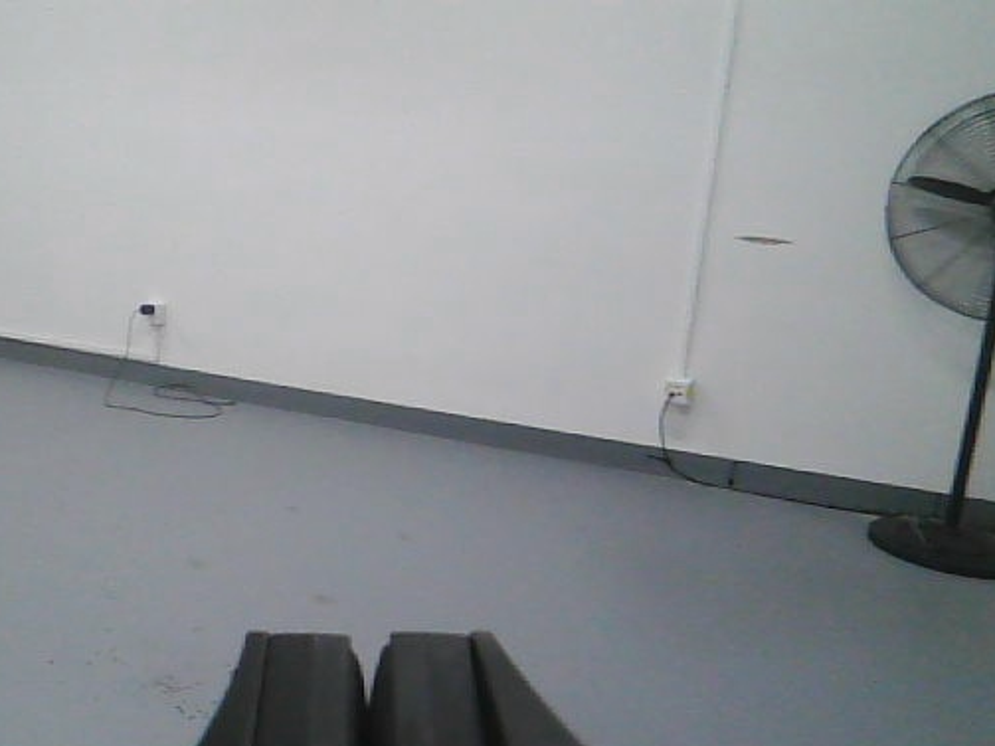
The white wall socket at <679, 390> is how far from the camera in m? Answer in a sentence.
Seen from the camera, the white wall socket at <679, 390> lies at a depth of 3.116 metres.
